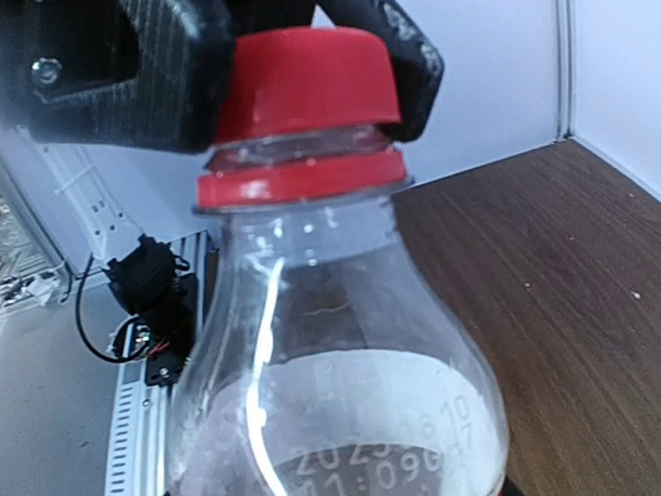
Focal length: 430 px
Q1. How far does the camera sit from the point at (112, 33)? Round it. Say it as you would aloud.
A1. three inches

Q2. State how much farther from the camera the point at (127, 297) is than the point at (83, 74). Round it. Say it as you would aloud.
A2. fifteen inches

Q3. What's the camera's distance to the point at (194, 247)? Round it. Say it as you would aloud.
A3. twenty-eight inches

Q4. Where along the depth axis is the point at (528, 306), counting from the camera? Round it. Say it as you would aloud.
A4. eighteen inches

